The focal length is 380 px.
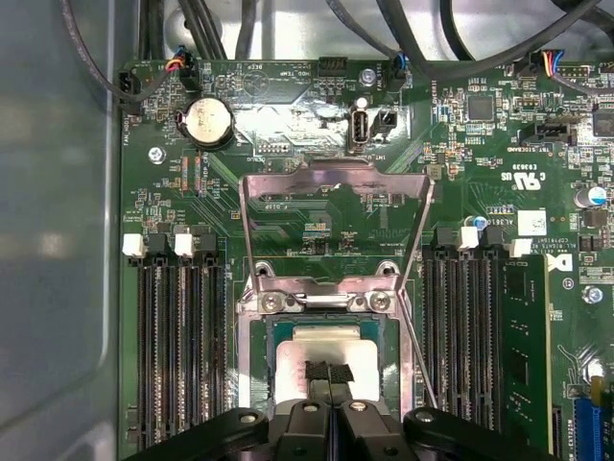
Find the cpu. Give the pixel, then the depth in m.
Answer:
(305, 344), 0.161 m

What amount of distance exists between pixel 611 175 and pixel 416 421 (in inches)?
6.05

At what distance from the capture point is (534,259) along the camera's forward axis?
144 millimetres

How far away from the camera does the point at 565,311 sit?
0.171m

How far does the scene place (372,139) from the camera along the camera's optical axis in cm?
17.3

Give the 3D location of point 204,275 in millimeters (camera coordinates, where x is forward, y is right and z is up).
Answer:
(167, -45, -18)

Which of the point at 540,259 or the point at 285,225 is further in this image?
the point at 285,225

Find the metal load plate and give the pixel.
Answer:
(336, 206)

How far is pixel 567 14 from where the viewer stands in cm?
16.1

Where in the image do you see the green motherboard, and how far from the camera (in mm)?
(317, 107), 173 mm

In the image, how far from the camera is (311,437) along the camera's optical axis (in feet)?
0.302

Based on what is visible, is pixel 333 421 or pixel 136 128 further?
pixel 136 128

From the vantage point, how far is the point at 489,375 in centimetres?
16.7

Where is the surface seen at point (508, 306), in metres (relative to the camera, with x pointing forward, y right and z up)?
(0.160, 0.086, -0.030)

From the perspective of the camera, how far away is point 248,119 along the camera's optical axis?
172 mm

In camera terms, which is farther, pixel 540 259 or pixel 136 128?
pixel 136 128

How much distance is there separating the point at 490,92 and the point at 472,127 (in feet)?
0.062

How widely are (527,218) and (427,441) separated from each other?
11.9cm

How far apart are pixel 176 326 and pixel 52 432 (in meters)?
0.056

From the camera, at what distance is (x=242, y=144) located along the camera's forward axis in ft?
0.563
